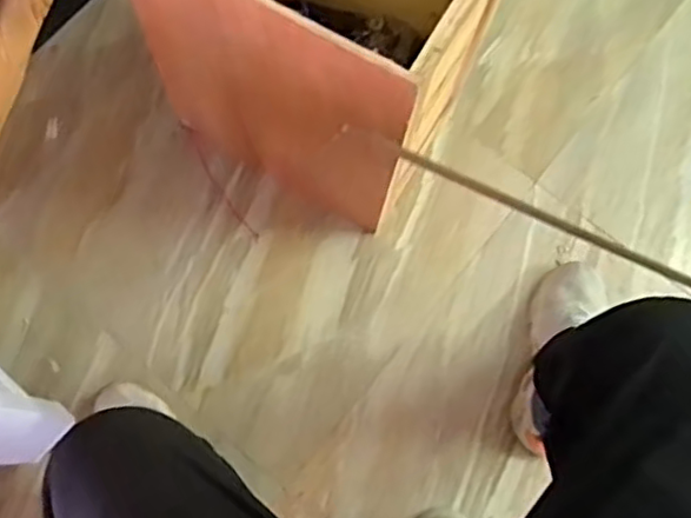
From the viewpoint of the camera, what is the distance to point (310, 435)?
3.413ft

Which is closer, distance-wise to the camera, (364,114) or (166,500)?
(166,500)

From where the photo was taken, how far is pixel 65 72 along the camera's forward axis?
1.184 metres

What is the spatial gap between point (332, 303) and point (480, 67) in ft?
1.497

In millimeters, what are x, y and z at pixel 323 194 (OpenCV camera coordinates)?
(-37, -96, 1104)

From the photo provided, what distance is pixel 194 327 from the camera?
1.082 m

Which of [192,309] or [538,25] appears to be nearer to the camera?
[192,309]

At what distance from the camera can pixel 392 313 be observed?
113.5 cm

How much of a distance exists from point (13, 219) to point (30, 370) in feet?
0.781

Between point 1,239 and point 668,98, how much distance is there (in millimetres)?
1071

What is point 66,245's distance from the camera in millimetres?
1113

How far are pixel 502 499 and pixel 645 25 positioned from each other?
0.782m

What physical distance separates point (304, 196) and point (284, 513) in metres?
0.459

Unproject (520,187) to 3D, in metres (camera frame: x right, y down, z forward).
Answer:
(0.269, -0.111, 1.171)

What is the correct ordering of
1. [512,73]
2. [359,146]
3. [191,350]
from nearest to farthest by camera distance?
1. [359,146]
2. [191,350]
3. [512,73]

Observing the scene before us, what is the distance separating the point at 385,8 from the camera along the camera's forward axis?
1.063 metres

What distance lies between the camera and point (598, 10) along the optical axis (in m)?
1.227

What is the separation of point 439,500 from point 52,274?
0.659 meters

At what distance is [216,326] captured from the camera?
42.81 inches

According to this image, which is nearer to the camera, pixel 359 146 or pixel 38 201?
pixel 359 146

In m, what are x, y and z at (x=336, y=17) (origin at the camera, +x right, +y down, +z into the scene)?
(-0.018, -0.362, 1.105)

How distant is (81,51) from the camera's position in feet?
3.894

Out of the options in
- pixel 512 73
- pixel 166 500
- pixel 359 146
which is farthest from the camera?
pixel 512 73
